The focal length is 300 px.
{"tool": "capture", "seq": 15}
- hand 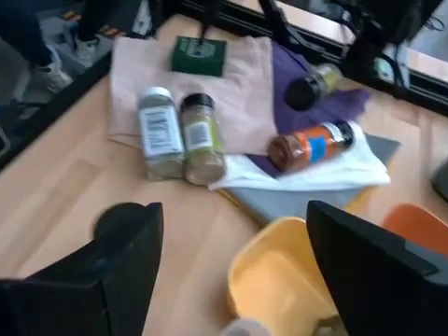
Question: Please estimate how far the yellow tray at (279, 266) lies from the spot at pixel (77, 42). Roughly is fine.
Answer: 174 cm.

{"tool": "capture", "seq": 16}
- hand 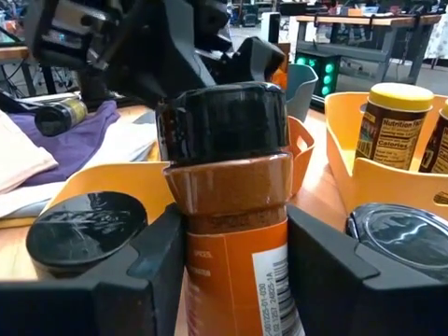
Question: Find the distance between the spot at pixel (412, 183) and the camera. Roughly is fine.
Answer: 22 cm.

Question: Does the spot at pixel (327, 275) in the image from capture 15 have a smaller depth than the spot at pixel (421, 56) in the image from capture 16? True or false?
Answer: True.

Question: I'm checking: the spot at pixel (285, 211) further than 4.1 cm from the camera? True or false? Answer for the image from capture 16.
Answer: True.

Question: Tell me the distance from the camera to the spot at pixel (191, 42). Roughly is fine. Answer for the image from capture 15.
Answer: 47 cm.

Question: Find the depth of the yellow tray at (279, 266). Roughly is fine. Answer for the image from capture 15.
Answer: 32 cm.

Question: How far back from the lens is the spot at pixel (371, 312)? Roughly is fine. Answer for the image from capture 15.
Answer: 7 cm.

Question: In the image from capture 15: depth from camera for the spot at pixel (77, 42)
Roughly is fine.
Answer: 161 cm.

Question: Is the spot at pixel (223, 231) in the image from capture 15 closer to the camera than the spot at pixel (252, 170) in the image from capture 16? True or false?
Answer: False.

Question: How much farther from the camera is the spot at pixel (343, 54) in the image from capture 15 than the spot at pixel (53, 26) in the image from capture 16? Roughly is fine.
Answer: 42 cm.

